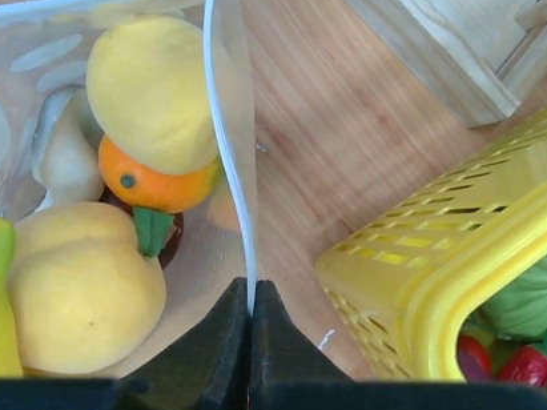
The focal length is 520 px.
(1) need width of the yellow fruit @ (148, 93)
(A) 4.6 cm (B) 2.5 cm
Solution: (A)
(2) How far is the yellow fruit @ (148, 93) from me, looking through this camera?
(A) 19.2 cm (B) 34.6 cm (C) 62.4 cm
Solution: (A)
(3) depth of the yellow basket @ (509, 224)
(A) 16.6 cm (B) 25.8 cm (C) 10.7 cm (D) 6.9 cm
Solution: (A)
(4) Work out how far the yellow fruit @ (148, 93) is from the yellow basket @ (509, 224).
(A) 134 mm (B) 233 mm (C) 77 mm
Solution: (A)
